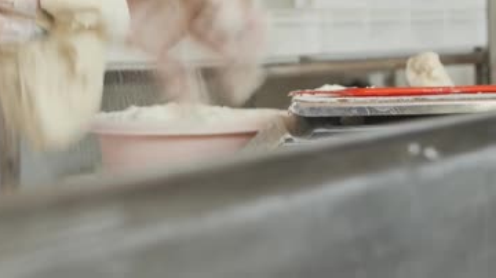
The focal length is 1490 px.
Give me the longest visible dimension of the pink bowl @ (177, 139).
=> 21.5 cm.
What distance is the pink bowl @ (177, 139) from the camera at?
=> 167.5 cm.
